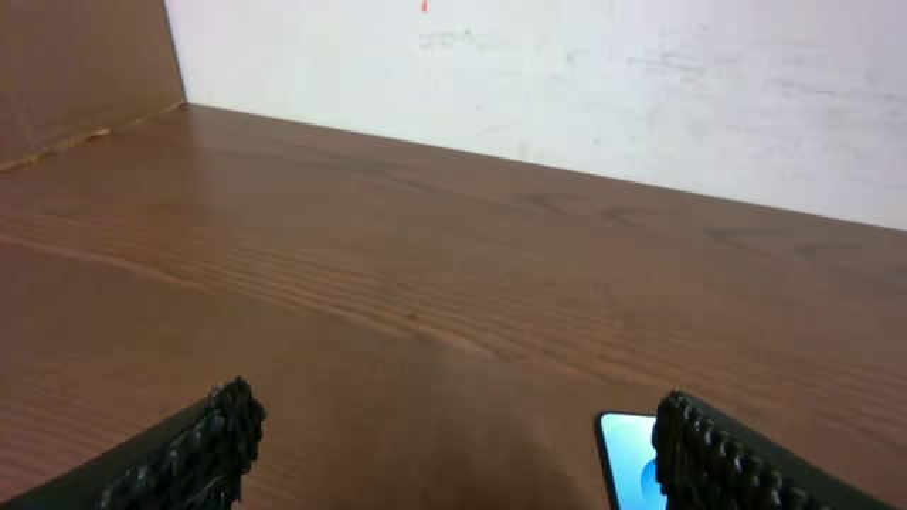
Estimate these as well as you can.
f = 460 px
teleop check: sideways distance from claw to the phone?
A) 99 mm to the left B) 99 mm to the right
B
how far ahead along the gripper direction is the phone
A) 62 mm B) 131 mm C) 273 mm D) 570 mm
B
